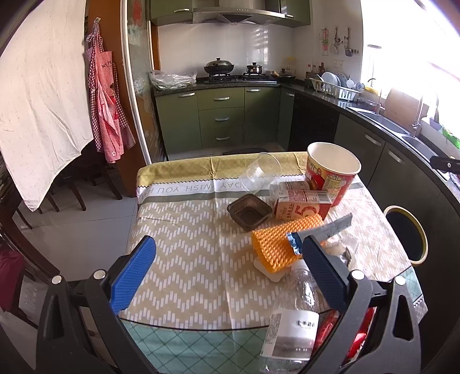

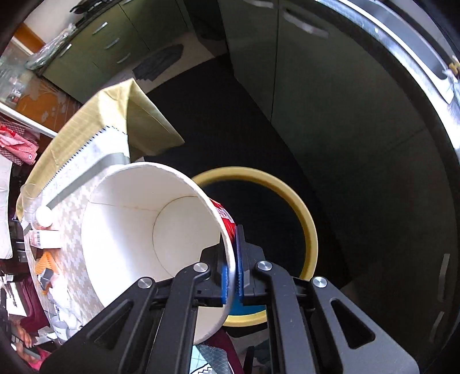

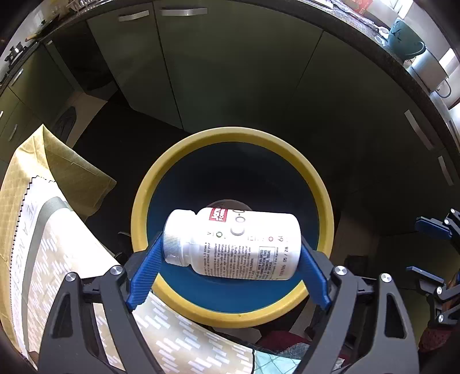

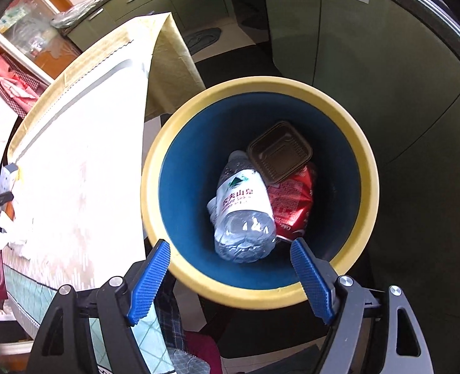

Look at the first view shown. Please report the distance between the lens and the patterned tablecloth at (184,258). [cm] 28.6cm
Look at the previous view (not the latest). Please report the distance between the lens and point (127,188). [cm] 81.5cm
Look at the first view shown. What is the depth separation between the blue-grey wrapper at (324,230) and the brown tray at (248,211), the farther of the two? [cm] 12.1cm
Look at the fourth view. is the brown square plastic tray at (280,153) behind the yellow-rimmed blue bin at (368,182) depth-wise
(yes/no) Yes
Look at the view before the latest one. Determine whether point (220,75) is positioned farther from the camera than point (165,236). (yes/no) Yes
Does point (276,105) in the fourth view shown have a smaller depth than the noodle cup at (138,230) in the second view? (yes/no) No
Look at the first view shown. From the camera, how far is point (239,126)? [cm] 181.3cm
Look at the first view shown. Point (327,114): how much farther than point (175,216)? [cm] 67.2cm
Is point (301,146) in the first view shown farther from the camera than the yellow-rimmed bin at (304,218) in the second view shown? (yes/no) Yes
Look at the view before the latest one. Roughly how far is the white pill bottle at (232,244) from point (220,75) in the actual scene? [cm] 46.9cm
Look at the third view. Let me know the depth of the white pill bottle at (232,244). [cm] 9.5cm
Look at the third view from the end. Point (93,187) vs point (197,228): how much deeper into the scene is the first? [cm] 5.4cm
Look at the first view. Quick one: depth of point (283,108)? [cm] 164.1cm
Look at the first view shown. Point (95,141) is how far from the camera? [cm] 91.2cm
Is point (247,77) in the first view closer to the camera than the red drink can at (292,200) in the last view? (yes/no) No
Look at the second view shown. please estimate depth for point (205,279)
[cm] 7.3cm
